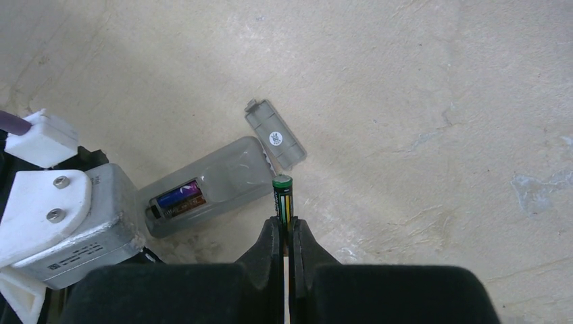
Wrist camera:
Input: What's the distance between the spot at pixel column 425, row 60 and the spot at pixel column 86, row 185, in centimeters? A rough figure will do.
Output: ~21 cm
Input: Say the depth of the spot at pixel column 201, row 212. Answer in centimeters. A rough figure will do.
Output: It's about 24 cm away.
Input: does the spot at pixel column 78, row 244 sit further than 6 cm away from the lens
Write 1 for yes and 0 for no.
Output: 1
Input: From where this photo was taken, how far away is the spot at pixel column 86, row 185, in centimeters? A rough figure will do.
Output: It's roughly 12 cm from the lens.
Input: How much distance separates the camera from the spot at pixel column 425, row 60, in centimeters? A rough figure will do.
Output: Estimated at 20 cm.
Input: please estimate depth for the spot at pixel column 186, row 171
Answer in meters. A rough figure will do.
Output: The depth is 0.24 m.
